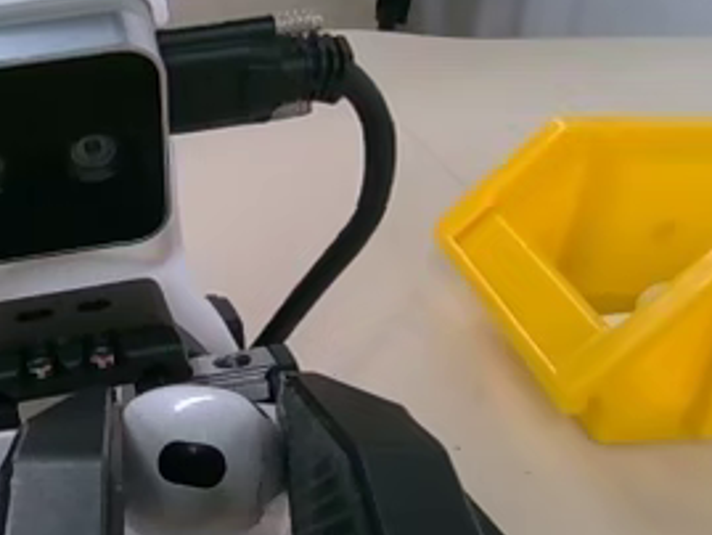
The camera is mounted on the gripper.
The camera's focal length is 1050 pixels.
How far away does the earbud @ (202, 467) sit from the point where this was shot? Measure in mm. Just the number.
98

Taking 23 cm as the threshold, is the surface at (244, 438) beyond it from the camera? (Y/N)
N

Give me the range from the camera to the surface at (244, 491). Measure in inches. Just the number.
3.9

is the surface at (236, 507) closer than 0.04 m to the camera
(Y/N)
N

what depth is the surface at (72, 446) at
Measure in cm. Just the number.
7.7

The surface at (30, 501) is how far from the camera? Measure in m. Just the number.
0.070

